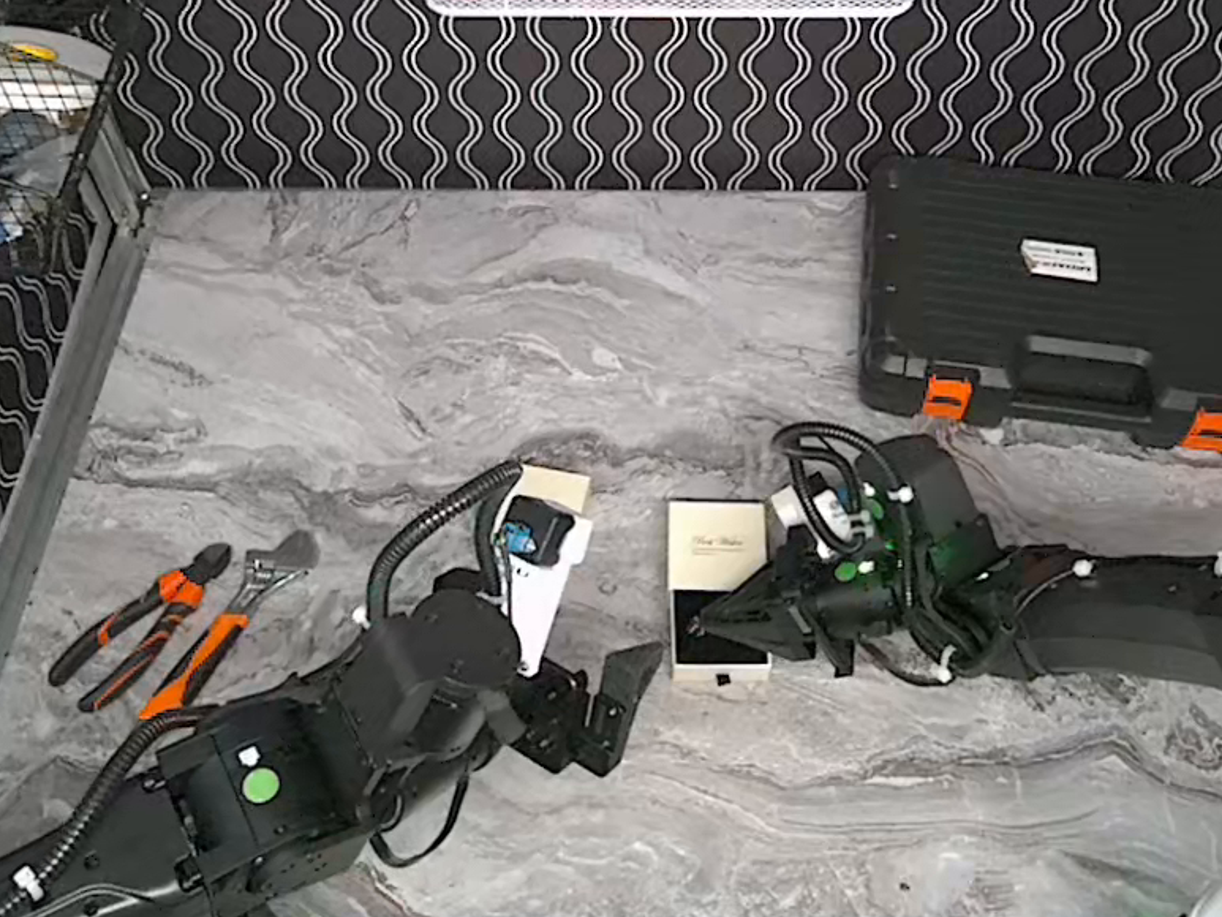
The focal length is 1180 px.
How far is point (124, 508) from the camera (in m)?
1.005
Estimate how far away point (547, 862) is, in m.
0.826
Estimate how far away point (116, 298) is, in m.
1.165
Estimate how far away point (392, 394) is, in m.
1.082
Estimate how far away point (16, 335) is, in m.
1.081
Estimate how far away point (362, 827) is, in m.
0.547
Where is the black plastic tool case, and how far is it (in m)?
(990, 296), 1.065 m
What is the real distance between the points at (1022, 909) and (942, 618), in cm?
24.7
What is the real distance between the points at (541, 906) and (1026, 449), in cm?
55.4
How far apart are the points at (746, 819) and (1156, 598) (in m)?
0.392
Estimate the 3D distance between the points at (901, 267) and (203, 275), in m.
0.681
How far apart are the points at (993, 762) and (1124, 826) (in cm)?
9.6
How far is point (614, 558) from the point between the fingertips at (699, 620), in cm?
11.7
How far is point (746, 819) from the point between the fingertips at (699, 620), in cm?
14.3
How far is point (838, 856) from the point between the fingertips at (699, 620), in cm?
18.7
